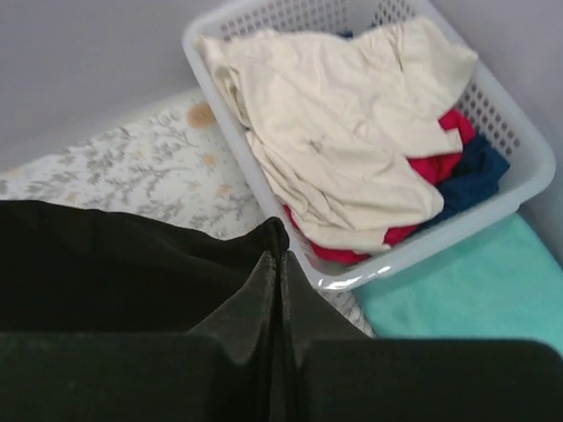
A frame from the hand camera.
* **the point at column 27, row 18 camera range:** 43.1 cm
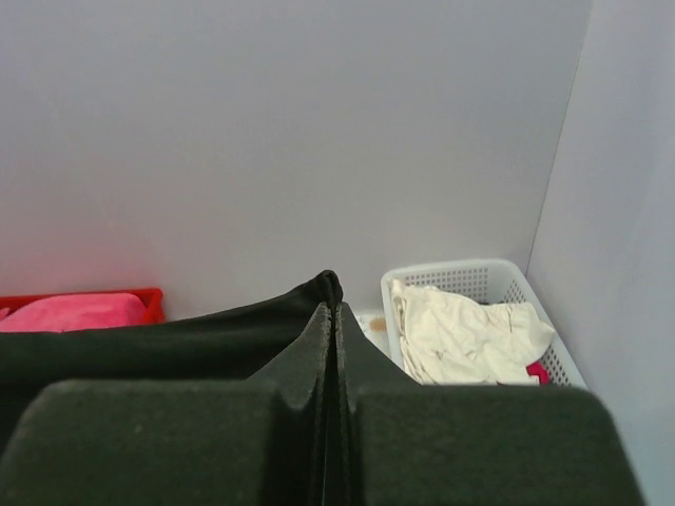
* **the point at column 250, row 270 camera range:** 85.4 cm
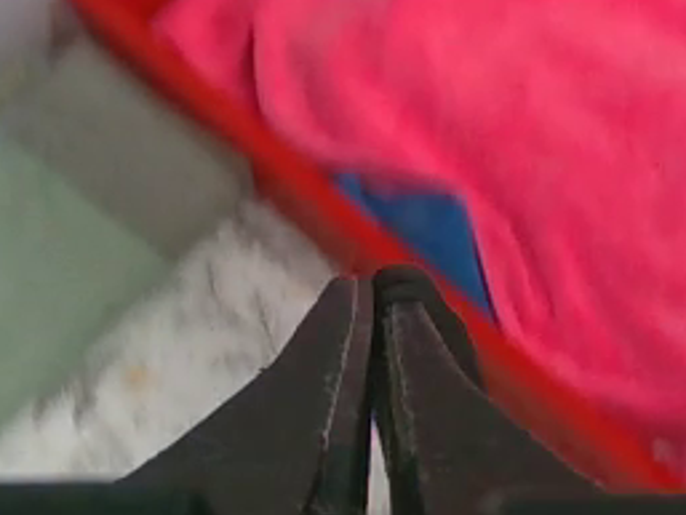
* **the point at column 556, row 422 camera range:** 49.4 cm
